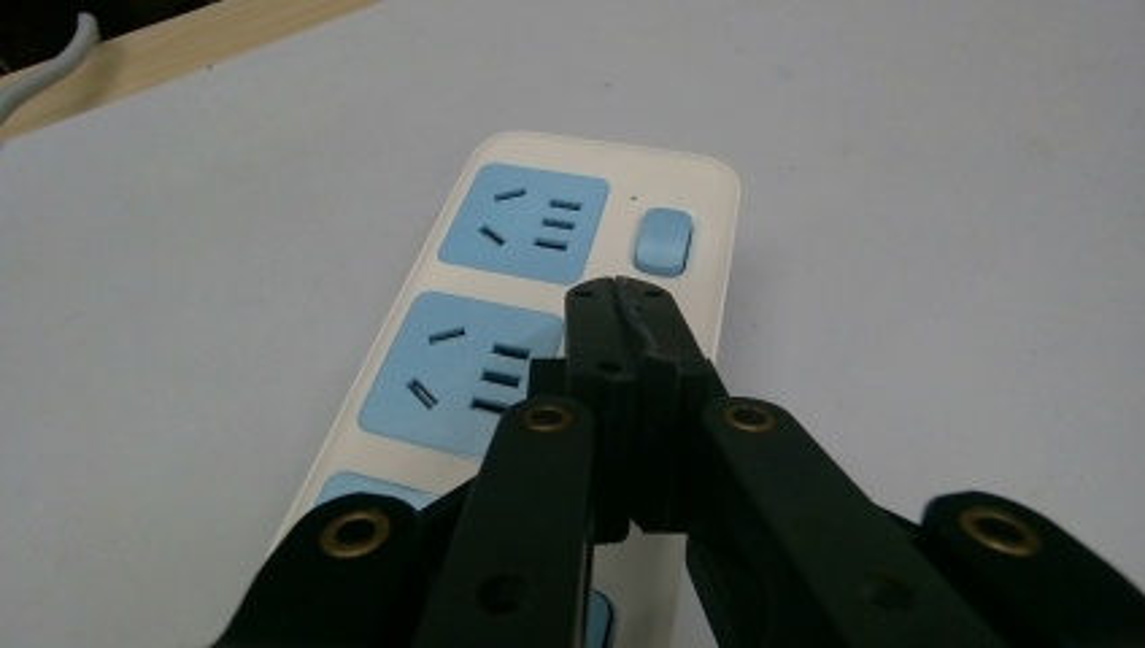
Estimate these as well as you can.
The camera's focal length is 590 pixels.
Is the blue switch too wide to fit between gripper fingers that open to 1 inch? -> no
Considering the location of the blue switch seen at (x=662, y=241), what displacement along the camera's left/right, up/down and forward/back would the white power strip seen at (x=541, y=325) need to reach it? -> 1 inch right, then 1 inch up, then 0 inches forward
